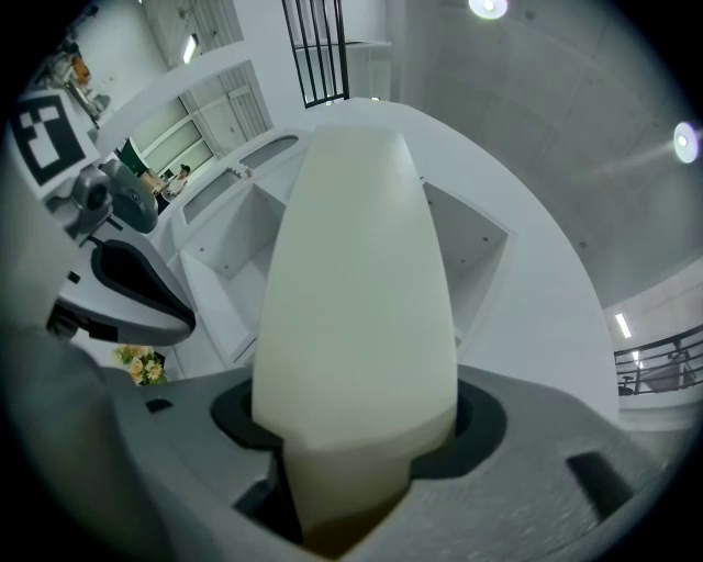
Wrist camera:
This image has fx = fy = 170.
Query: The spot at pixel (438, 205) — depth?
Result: 41.9 centimetres.
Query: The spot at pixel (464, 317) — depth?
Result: 29.4 centimetres.
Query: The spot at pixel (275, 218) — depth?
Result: 58.7 centimetres.
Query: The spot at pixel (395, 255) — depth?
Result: 6.5 centimetres.
